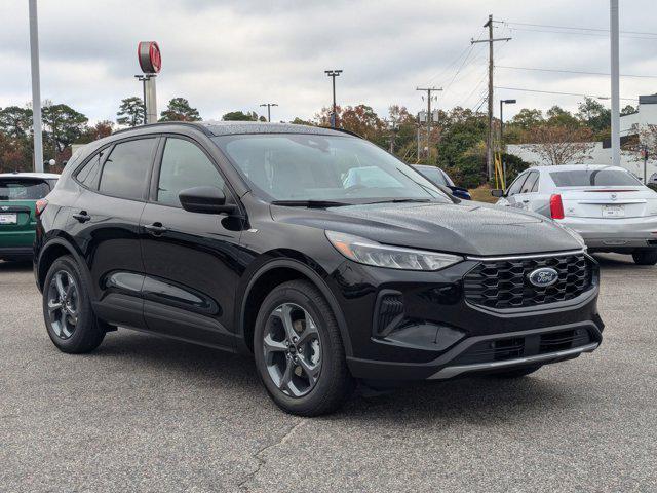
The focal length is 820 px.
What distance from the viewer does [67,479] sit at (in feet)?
12.1

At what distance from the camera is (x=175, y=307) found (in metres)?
5.32

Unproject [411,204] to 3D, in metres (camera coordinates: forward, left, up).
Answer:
(5.04, -0.50, 0.25)

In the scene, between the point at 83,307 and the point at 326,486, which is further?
the point at 83,307

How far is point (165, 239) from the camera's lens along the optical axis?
17.6 feet

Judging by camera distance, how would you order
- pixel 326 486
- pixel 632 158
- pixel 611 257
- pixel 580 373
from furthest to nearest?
pixel 632 158 → pixel 611 257 → pixel 580 373 → pixel 326 486

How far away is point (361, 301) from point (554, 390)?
5.35 feet

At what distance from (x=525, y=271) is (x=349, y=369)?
3.40 feet

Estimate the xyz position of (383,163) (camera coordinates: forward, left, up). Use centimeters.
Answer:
(588, -39, 59)

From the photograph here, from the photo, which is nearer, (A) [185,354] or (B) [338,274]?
(B) [338,274]

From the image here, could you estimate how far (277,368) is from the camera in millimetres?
4703

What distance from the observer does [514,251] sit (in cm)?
426

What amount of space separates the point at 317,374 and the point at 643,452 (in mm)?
1651

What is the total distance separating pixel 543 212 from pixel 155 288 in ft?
25.0

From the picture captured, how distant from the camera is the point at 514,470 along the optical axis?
3.65 meters

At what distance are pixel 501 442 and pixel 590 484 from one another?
64cm

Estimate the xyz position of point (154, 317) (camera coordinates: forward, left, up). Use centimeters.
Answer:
(550, 116, -48)

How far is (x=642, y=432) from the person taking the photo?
13.7ft

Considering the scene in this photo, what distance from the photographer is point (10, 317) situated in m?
8.35

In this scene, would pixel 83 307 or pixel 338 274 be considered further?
pixel 83 307

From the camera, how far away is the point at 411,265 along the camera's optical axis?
4.13m

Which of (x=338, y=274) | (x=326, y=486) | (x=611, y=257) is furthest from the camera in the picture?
(x=611, y=257)

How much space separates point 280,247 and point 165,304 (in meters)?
1.22
